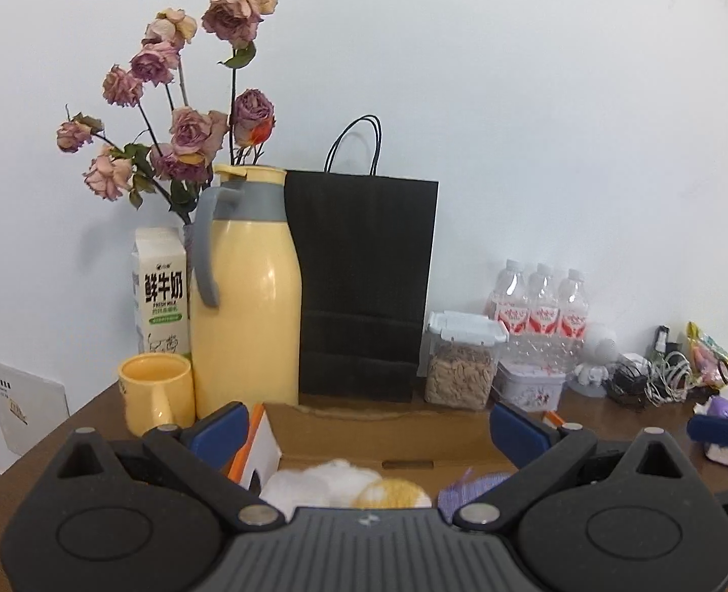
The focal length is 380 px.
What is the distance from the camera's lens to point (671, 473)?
60 mm

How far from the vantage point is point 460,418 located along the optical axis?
0.383 m

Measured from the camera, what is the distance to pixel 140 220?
628mm

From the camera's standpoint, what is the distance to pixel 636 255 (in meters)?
0.621

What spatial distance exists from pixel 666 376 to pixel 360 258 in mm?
659

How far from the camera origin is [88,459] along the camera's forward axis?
7.1cm

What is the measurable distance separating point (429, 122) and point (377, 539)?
644 millimetres

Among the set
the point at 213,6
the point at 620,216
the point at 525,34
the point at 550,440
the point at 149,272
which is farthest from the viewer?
the point at 620,216

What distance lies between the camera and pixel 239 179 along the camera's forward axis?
1.281 feet

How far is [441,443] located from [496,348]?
0.621ft

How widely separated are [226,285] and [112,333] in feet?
1.594

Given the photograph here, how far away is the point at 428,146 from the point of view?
23.59 inches

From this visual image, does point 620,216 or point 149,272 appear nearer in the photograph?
point 149,272

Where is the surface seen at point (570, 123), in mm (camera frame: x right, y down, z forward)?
(382, -326, 580)

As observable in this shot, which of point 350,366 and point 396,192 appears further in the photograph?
point 350,366

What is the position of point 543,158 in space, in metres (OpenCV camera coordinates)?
(0.320, -0.250, 0.595)

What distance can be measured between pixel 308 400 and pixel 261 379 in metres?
0.142

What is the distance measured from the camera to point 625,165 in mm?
589

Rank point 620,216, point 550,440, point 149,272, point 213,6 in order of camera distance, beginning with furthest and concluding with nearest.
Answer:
point 620,216, point 149,272, point 213,6, point 550,440

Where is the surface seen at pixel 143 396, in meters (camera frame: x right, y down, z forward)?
(-0.240, 0.107, 0.351)

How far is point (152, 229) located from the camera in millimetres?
481

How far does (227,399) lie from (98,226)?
52.0cm

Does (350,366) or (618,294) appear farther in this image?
(618,294)
